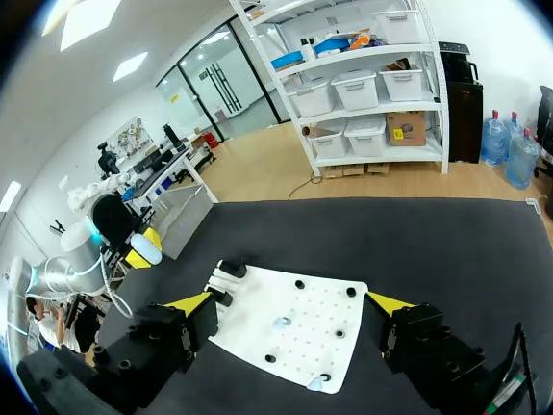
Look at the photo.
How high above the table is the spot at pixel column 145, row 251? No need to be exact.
approx. 0.18 metres
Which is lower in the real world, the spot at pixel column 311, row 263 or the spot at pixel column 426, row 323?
the spot at pixel column 311, row 263
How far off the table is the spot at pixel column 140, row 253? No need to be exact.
approx. 0.18 metres
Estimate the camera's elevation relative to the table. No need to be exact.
approx. 0.27 metres
